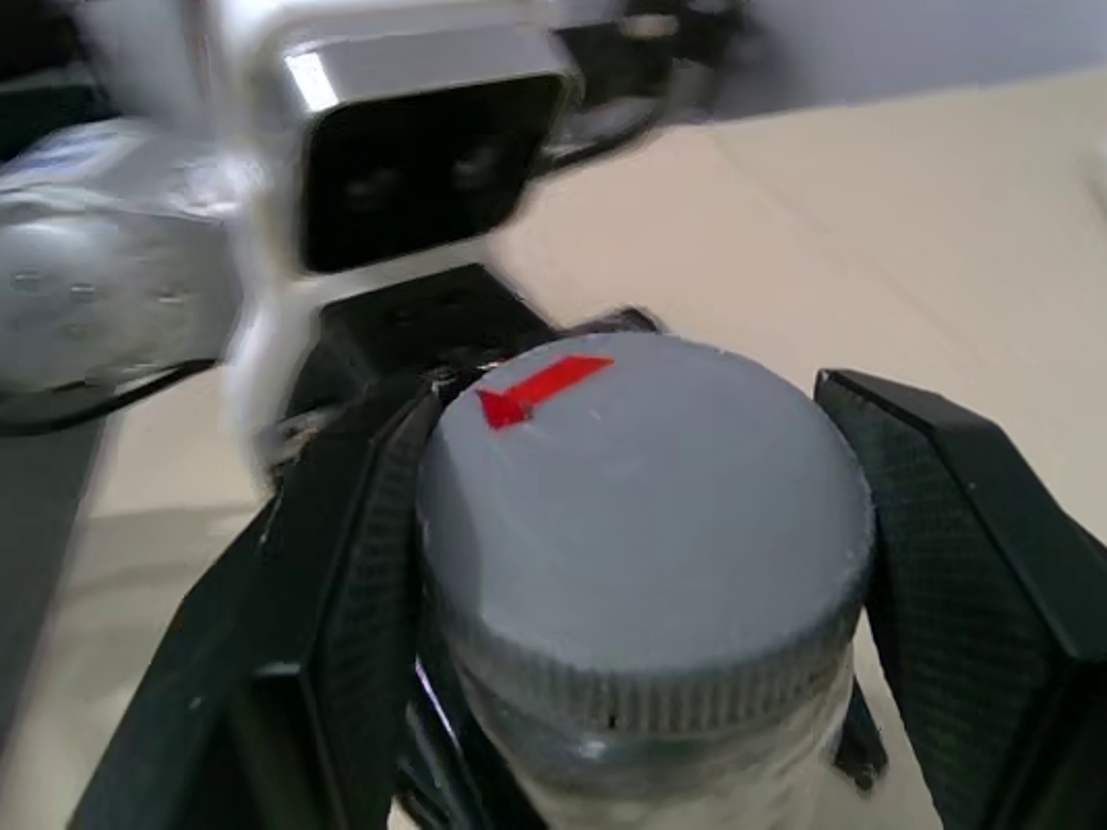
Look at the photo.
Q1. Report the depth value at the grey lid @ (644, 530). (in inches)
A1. 3.0in

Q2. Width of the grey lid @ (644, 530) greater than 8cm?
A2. No

